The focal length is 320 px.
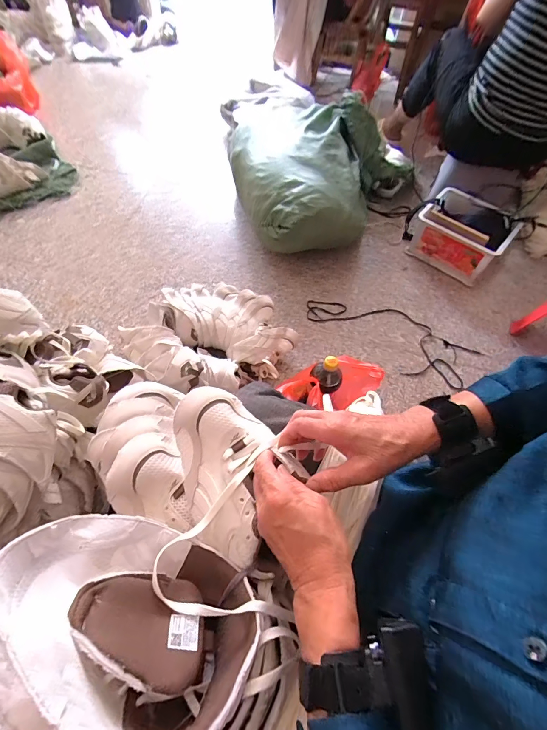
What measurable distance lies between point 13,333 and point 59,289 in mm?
820

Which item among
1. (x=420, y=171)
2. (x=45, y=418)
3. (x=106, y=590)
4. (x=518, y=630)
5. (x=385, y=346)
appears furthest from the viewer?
(x=420, y=171)

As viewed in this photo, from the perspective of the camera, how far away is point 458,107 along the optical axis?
1.128 metres

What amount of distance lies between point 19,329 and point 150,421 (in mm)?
231

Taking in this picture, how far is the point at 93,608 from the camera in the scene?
25.2 centimetres

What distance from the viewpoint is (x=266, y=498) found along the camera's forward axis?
291 mm

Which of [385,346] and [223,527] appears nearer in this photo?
[223,527]

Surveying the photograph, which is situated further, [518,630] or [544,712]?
[518,630]

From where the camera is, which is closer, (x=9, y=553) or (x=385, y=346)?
(x=9, y=553)

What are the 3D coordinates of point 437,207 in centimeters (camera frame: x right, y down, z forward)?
(58.0, -55.6, 113.5)

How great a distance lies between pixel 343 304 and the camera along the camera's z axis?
3.582ft

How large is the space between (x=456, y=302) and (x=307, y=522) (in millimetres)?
1101

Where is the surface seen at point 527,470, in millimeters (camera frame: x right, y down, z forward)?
(190, 79, 239)

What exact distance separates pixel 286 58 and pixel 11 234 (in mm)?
1791

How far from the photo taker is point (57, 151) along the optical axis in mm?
1519

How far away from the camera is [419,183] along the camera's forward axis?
1396mm

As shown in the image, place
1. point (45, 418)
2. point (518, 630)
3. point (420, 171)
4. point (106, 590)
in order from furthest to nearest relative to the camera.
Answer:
point (420, 171) → point (45, 418) → point (106, 590) → point (518, 630)

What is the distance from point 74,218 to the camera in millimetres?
1303

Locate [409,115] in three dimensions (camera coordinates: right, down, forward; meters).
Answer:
(0.638, -1.171, 1.506)

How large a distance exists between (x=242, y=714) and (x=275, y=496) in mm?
159

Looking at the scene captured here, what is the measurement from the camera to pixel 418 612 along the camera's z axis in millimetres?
264

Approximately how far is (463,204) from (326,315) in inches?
24.90

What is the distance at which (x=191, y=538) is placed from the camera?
0.322 metres
